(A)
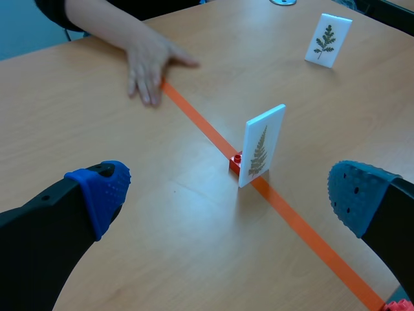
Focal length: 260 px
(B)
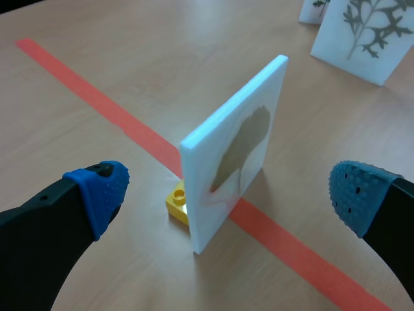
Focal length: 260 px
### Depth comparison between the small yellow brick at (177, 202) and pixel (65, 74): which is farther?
pixel (65, 74)

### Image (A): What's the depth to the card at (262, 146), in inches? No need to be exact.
12 inches

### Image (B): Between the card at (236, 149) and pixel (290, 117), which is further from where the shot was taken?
pixel (290, 117)

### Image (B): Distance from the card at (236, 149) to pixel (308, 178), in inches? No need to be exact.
4 inches

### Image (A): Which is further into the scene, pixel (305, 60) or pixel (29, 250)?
pixel (305, 60)

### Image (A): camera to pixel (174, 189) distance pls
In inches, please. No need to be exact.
13 inches

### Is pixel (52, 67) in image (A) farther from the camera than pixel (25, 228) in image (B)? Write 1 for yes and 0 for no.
1

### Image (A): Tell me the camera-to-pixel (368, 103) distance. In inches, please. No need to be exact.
18 inches

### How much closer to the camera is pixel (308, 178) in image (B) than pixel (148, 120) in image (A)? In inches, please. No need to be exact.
8 inches

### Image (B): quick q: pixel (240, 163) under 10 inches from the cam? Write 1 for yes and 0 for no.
1

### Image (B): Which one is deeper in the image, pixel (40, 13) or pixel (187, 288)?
pixel (40, 13)

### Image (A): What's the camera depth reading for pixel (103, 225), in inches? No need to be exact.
4 inches

